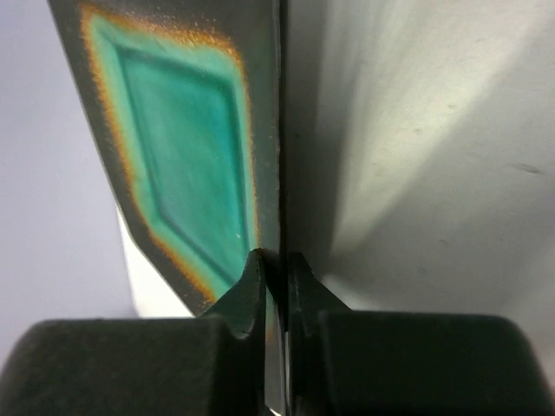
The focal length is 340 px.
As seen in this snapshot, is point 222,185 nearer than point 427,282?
No

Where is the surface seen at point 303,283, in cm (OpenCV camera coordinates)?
(0.7, 2.3, 10.7)

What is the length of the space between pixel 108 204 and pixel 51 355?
1.319 ft

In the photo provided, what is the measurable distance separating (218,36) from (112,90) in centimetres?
11.2

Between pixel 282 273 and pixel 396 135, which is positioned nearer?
pixel 396 135

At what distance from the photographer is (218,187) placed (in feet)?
0.545

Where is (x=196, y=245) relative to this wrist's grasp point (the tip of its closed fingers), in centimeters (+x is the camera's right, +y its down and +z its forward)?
(-5.1, -0.1, 6.4)

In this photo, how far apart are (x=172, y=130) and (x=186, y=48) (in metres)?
0.049

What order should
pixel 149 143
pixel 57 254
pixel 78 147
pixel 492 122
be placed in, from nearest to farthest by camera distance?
pixel 492 122, pixel 149 143, pixel 78 147, pixel 57 254

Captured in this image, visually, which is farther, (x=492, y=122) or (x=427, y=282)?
(x=427, y=282)

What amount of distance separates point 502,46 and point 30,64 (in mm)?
291

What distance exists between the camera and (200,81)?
0.142 metres

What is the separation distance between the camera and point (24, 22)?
221mm

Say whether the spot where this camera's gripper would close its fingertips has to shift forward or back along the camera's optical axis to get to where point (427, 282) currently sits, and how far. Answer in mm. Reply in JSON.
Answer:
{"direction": "back", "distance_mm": 44}

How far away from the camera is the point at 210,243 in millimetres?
199

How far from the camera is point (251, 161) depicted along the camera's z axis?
0.458ft

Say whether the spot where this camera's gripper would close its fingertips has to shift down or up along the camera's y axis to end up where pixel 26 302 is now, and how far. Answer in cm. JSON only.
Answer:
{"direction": "down", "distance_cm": 9.8}

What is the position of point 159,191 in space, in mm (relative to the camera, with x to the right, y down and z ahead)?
(-79, -12, 219)

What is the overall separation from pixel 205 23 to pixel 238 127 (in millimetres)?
39

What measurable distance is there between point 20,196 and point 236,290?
1.040 ft

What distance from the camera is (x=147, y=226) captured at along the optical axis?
0.262m

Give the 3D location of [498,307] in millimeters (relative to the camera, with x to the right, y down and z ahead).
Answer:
(58, 26, 90)

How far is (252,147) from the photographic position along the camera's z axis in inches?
5.34

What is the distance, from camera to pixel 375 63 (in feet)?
0.298

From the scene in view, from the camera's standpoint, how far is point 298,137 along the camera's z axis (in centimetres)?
12.5

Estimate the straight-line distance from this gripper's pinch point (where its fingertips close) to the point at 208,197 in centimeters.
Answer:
5.5

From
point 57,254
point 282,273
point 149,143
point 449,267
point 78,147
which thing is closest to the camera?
point 449,267
